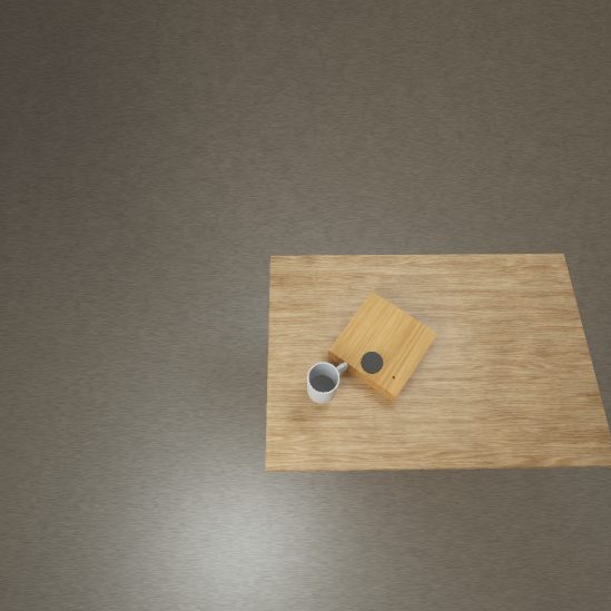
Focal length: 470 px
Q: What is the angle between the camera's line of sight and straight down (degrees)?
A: 23°
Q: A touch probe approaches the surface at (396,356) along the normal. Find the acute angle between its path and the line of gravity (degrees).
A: 0°
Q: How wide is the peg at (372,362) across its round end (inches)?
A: 2 inches
